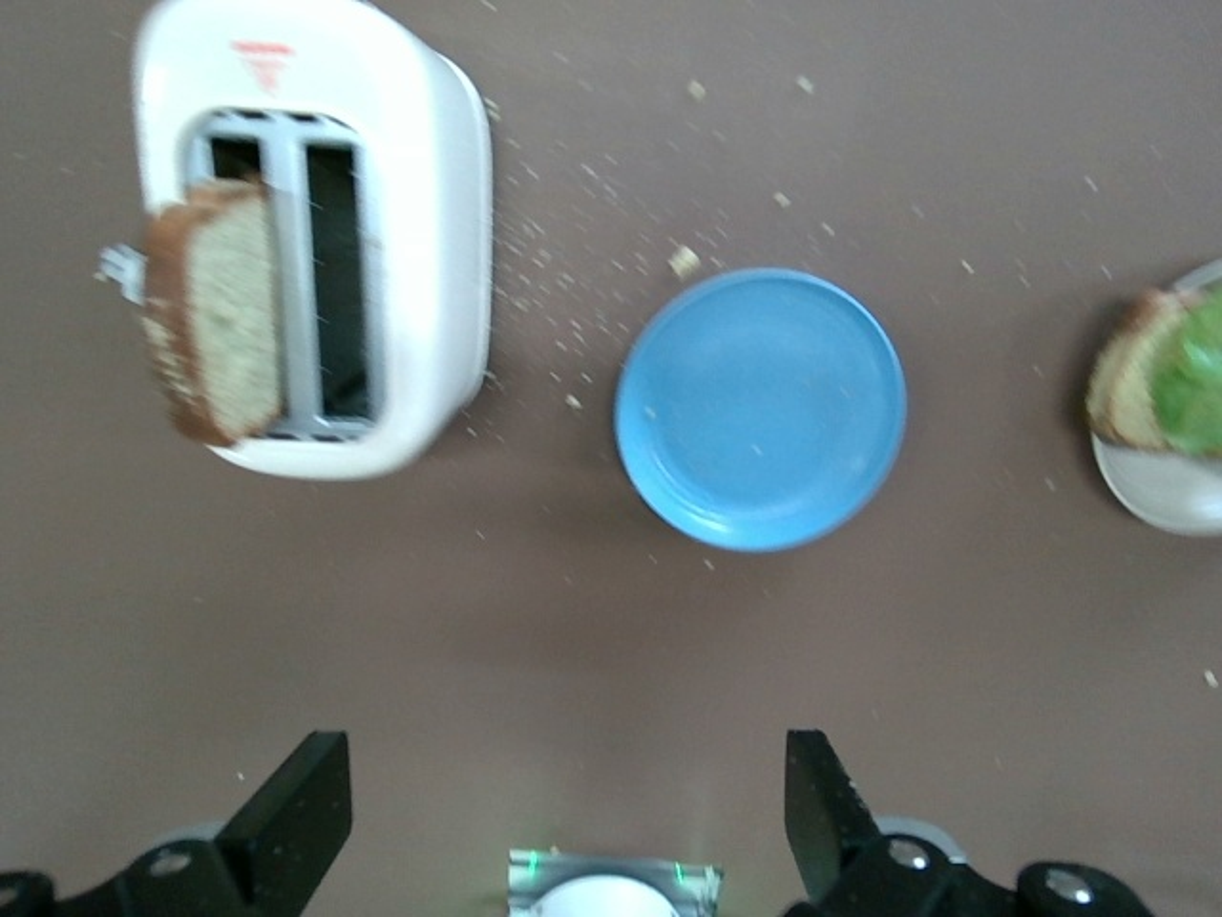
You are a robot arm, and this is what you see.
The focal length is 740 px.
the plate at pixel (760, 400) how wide 20.2 centimeters
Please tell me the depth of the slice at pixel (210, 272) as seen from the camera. 29.0 centimeters
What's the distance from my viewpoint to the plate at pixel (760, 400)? 52.6 centimeters
